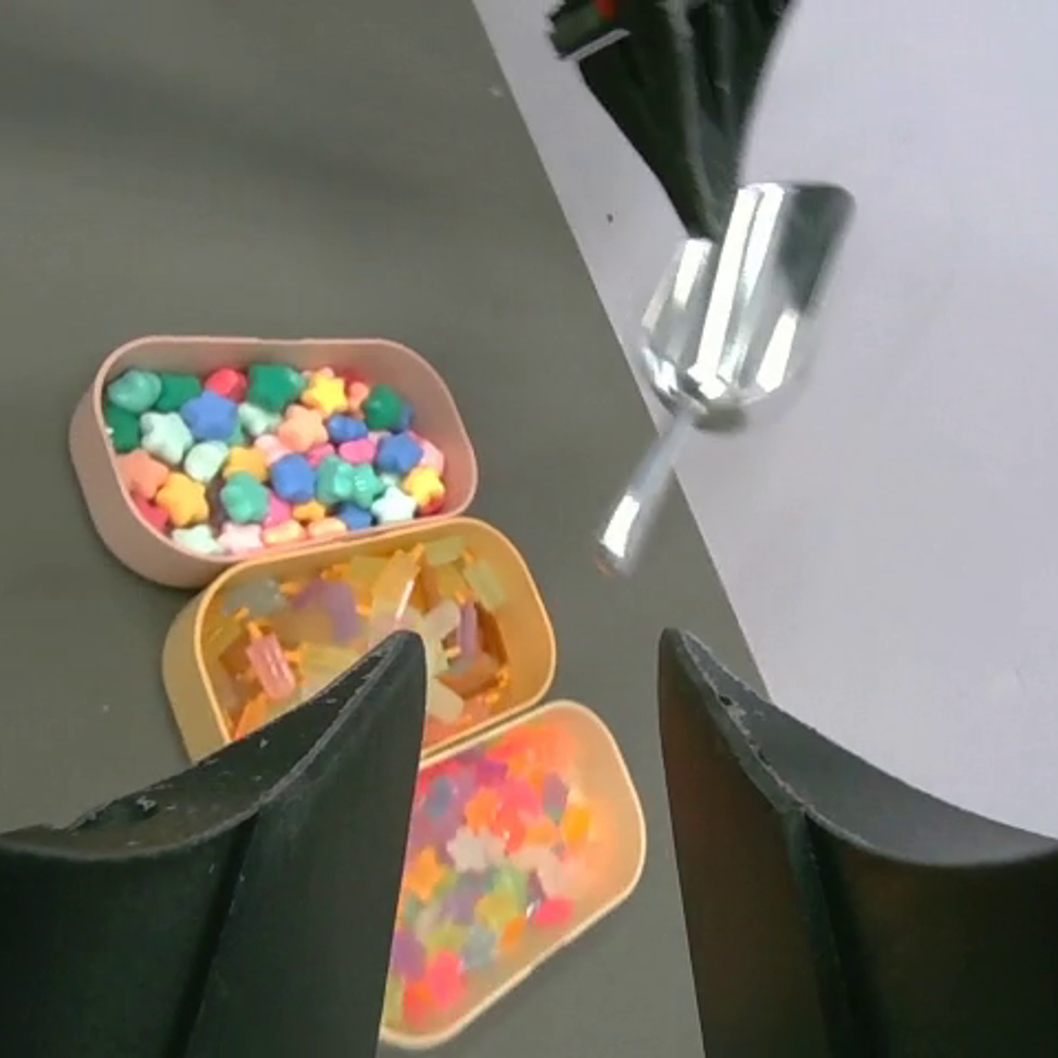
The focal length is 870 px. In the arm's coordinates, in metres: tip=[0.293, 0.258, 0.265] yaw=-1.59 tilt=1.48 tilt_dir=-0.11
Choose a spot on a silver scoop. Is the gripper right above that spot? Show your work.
Silver scoop: at (726, 329)
Spot straight below the gripper: (42, 872)
Error right in the picture ≈ 0.101 m
Error up in the picture ≈ 0.162 m
Picture right, in the arm's axes = (cos(yaw), sin(yaw)) = (cos(-1.59), sin(-1.59)) = (-0.019, -1.000)
Picture up, in the arm's axes = (-sin(yaw), cos(yaw)) = (1.000, -0.019)
Move = error right · picture right + error up · picture up = 0.101 · (-0.019, -1.000) + 0.162 · (1.000, -0.019) = (0.160, -0.104) m
New position = tip + move = (0.293, 0.258) + (0.160, -0.104) = (0.453, 0.154) m
Distance to move = √(0.160² + (-0.104)²) = 0.191 m
Lined up (within 0.02 m)? 0.191 ≥ 0.02, so no
